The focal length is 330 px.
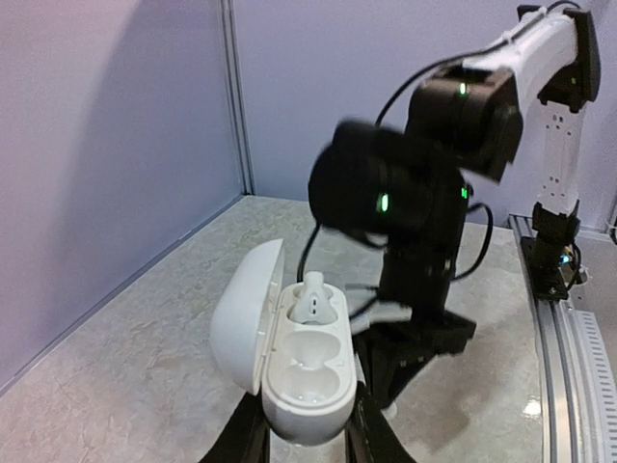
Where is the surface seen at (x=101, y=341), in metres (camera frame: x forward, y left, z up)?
(0.440, 0.332, -0.186)

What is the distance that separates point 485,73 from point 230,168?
30.98 inches

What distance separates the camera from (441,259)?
0.219 metres

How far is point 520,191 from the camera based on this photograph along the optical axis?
672 millimetres

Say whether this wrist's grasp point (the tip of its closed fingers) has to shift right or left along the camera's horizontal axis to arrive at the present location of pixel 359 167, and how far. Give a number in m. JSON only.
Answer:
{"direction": "right", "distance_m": 0.028}

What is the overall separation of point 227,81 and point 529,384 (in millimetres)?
929

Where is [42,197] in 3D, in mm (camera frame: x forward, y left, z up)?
(421, 435, 50)

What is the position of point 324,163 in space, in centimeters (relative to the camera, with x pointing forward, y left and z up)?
(19.8, -1.1, 3.9)

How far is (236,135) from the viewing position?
89.5cm

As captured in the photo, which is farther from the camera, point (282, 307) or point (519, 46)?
point (519, 46)

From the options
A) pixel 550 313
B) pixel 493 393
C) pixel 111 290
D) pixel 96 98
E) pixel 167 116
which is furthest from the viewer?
pixel 167 116

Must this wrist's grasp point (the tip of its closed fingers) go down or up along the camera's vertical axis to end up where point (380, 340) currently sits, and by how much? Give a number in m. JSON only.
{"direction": "down", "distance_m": 0.029}

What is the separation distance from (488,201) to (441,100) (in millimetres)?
618

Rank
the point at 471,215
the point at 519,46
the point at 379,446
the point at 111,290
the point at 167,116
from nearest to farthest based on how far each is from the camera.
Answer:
1. the point at 379,446
2. the point at 519,46
3. the point at 111,290
4. the point at 167,116
5. the point at 471,215

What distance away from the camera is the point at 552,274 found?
47.8cm

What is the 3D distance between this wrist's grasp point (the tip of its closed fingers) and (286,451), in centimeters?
27.7

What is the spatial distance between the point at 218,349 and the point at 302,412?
0.082 ft

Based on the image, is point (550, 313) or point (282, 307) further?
point (550, 313)

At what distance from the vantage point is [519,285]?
48.7 cm

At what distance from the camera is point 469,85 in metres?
0.195

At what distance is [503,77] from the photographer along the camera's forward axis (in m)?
0.184

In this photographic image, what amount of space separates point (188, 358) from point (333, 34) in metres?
0.730

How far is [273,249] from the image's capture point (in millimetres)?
102

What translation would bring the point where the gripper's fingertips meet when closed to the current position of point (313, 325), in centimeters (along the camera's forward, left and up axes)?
(0.2, -0.2, 2.3)

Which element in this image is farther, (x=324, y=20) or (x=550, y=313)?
(x=324, y=20)

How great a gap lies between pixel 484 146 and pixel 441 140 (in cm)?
3.0

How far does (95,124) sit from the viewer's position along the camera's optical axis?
49.3cm
